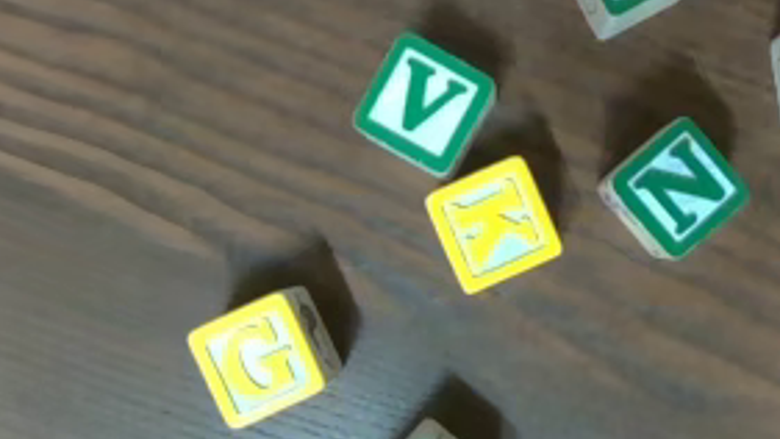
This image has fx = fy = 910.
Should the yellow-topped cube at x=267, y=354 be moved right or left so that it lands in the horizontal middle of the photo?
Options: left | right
right
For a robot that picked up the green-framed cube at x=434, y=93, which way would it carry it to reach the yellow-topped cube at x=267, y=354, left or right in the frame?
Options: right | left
left
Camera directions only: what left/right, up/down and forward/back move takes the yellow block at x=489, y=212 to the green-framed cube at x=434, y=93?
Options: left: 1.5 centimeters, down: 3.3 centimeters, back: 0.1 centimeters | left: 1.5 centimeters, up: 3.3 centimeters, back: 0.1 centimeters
left: 1.5 centimeters, up: 3.3 centimeters, back: 0.1 centimeters
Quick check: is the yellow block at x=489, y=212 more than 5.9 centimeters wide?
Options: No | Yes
No
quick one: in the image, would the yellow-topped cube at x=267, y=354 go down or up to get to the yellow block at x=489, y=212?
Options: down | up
up
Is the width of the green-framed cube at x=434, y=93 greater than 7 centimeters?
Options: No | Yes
No
